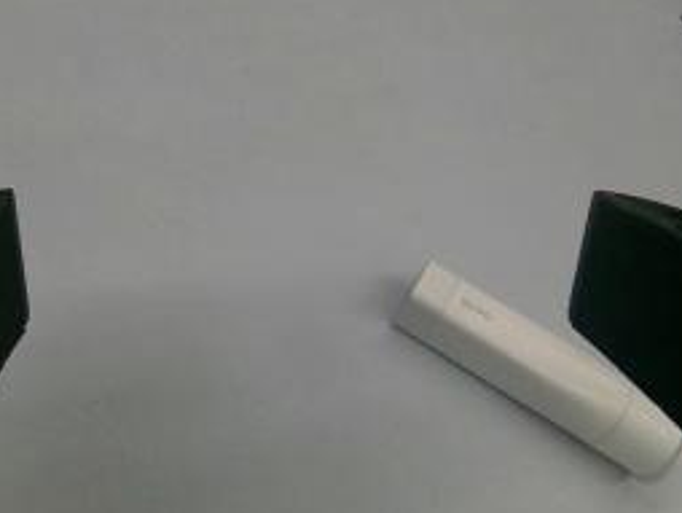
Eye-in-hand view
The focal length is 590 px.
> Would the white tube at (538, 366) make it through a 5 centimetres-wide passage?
yes
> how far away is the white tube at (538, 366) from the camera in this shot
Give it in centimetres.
The depth is 18 centimetres.
